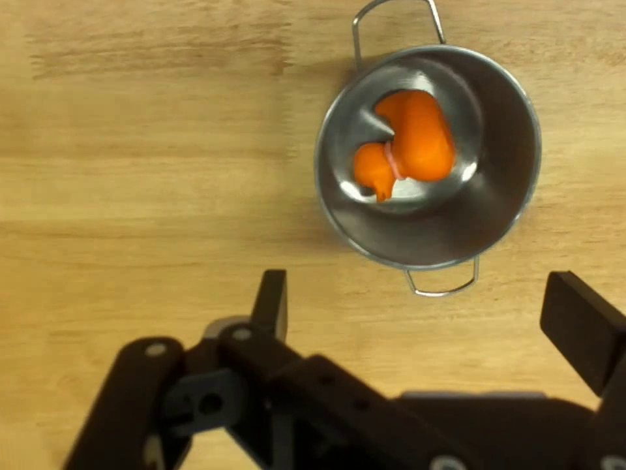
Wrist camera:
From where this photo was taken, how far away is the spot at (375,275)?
About 295 millimeters.
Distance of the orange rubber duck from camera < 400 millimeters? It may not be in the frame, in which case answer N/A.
Yes.
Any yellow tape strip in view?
No.
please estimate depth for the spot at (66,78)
About 255 millimeters.
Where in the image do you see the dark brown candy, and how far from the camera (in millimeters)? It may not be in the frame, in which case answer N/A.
N/A
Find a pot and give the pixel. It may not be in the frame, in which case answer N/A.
(503,150)
